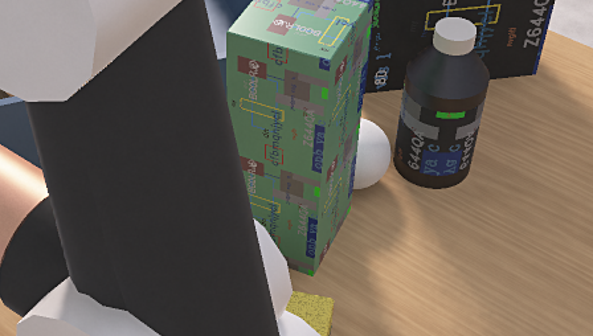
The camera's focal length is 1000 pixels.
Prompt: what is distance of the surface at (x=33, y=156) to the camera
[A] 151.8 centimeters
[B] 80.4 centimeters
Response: B

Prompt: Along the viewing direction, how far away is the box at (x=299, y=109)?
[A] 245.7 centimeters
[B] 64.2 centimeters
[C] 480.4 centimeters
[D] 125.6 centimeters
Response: B

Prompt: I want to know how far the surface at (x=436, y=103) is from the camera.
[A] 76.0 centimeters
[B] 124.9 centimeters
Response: A

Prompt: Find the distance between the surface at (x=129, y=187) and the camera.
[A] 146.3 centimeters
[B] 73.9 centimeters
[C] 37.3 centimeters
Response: C

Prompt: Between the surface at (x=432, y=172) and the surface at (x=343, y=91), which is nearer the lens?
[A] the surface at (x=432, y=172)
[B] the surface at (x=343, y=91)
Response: B

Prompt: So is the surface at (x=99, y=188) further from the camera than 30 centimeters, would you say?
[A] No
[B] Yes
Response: B

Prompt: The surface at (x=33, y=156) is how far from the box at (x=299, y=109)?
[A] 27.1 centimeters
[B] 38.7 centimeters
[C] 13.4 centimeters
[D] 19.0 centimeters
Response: A

